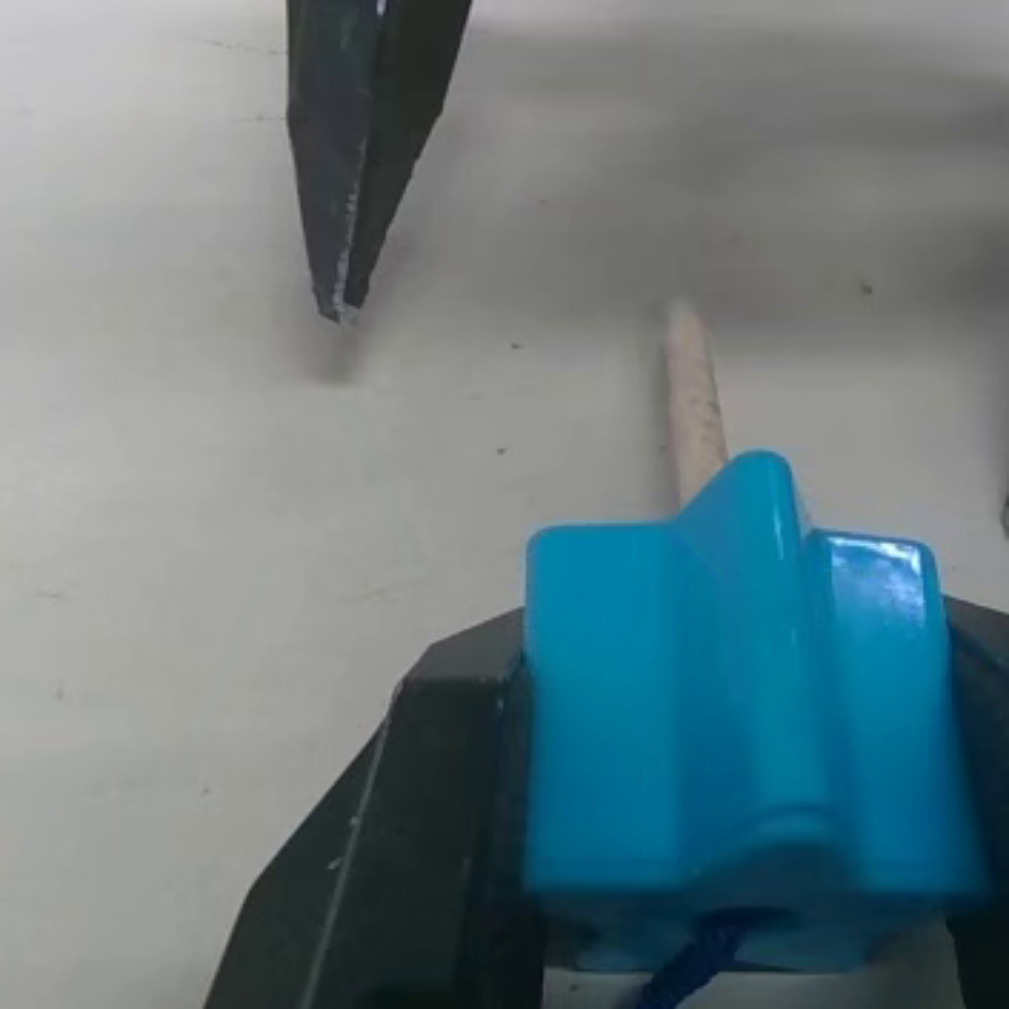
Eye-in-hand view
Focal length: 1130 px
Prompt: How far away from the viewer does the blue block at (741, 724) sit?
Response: 0.070 m.

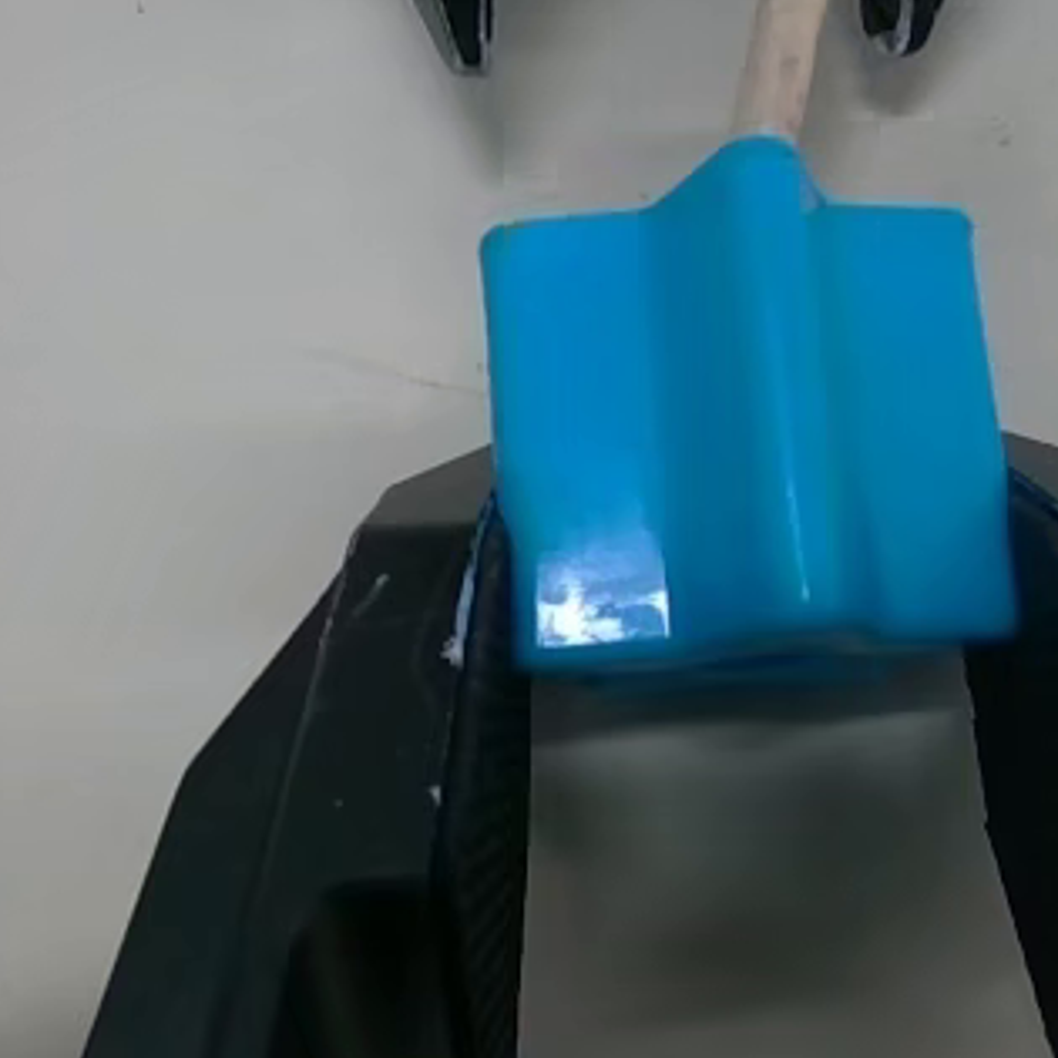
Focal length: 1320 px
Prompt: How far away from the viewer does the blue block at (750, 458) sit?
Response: 0.074 m.

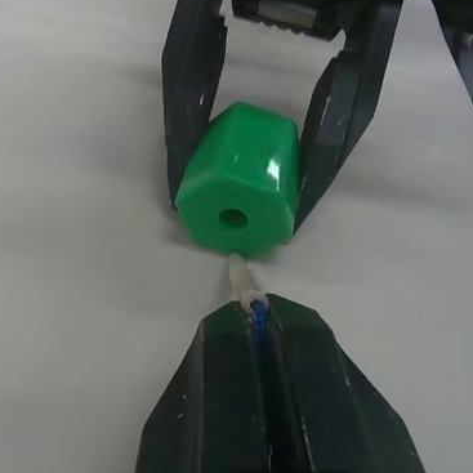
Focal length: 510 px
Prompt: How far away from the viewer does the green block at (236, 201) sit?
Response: 0.124 m.

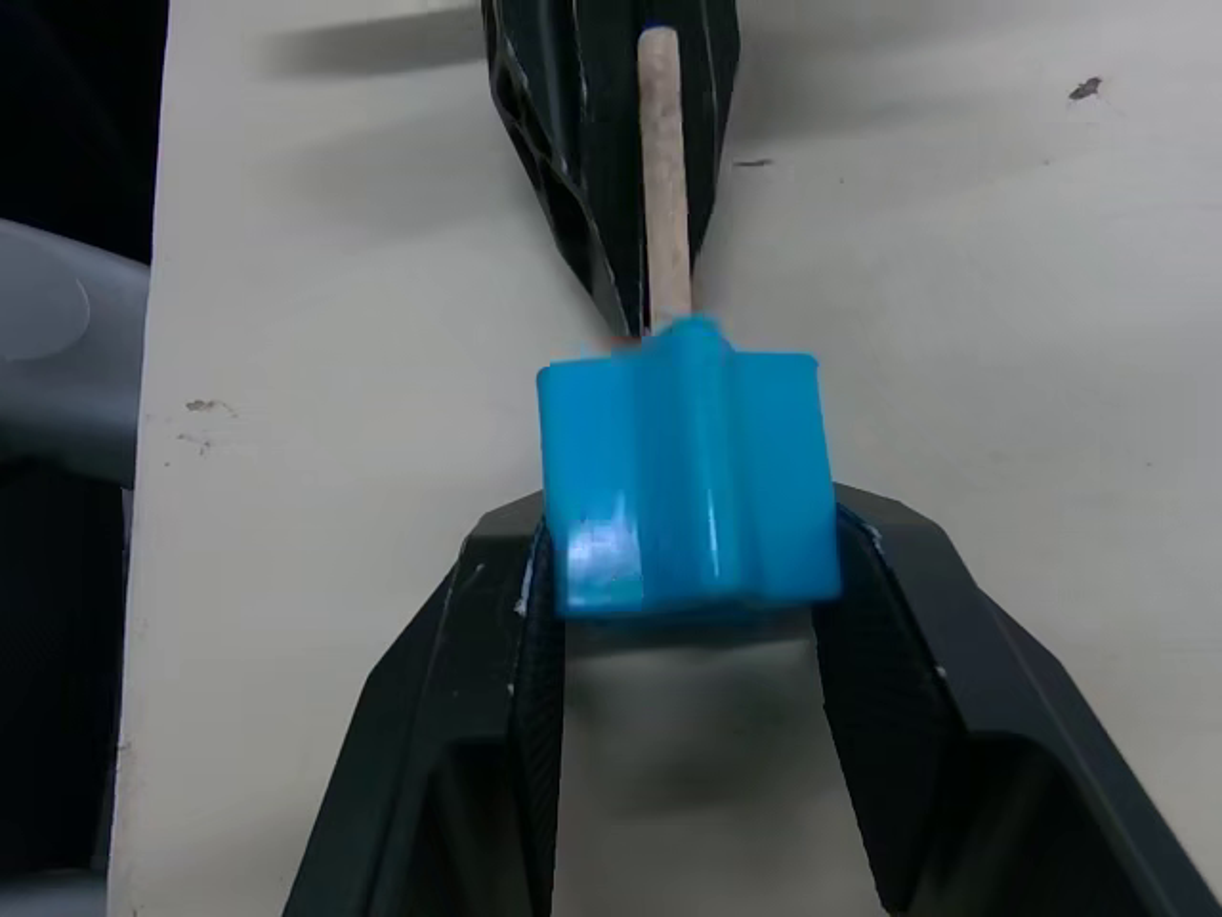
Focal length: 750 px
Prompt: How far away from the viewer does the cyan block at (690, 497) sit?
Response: 0.073 m.

